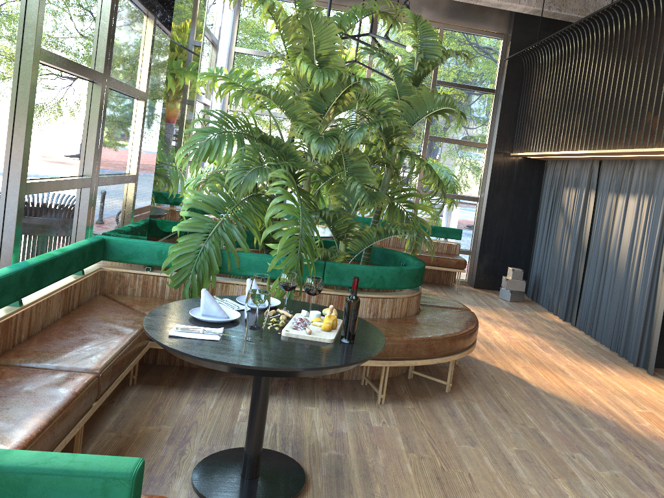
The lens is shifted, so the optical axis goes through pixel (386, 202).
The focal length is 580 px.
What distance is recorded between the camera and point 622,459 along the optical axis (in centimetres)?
351

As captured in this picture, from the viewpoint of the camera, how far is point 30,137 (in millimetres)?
2963

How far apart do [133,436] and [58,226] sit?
1.43m

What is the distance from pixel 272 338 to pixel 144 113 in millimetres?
2214

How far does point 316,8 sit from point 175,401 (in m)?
3.18

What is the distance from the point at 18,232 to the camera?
2.97m

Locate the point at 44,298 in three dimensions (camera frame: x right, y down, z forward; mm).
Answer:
(-1897, 530, 3191)

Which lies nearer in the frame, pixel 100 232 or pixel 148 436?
pixel 148 436

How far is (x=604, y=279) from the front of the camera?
20.9 ft

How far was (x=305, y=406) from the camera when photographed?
3.63 meters

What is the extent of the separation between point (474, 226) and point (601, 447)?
16.9 feet

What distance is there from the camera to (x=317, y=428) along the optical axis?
3355 millimetres

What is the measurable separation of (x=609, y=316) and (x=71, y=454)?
5.84 metres

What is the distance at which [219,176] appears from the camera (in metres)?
4.22

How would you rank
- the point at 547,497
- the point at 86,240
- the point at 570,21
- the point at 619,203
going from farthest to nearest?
the point at 570,21 > the point at 619,203 > the point at 86,240 > the point at 547,497

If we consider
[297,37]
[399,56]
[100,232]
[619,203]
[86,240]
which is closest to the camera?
[86,240]

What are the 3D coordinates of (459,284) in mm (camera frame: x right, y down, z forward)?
(1027, 1151, 8144)

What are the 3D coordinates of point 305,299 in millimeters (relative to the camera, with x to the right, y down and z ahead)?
(-580, 684, 4087)

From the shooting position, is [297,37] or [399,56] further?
[399,56]

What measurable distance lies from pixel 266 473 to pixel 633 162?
497 cm

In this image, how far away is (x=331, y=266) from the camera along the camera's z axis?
13.4 feet

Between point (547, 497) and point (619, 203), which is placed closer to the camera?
point (547, 497)

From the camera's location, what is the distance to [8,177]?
9.55 ft
